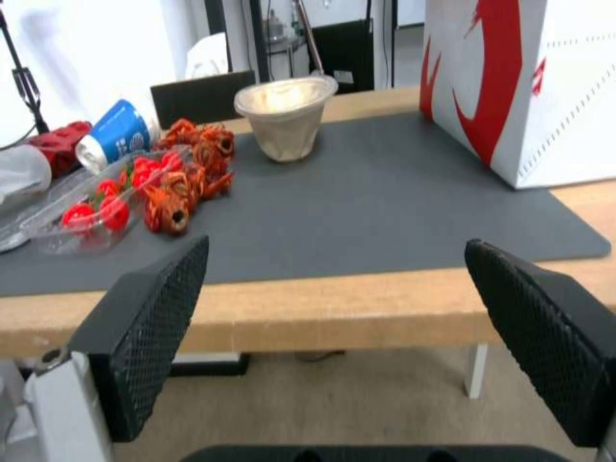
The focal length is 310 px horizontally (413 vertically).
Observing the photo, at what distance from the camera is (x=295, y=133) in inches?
16.02

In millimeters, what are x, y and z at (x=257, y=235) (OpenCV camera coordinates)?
(-49, 2, 299)

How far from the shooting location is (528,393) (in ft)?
3.288

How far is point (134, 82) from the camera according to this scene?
0.800 meters

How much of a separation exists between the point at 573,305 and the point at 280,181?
1.111 feet

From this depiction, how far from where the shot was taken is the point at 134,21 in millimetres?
741

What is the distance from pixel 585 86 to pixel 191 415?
1.205 m

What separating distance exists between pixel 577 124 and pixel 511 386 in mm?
989

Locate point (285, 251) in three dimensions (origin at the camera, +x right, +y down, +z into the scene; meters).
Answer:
(-0.020, 0.012, 0.270)

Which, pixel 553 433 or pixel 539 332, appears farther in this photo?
pixel 553 433

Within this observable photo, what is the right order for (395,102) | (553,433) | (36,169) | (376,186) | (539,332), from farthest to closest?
(553,433), (395,102), (36,169), (376,186), (539,332)

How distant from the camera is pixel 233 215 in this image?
1.109ft

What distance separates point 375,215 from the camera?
0.294 metres

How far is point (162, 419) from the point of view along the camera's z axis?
109.9 centimetres

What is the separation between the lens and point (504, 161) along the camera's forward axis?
298 millimetres

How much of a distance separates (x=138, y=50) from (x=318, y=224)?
720 mm

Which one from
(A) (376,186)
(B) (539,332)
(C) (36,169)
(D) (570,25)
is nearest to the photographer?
(B) (539,332)

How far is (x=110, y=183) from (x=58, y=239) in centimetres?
9.3

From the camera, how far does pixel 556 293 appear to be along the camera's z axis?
8.4cm

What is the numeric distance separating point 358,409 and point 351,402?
3.2cm

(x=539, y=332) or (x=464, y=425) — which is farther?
(x=464, y=425)

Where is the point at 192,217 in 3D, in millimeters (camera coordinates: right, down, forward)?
(-128, -12, 346)

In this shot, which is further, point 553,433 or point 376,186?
point 553,433
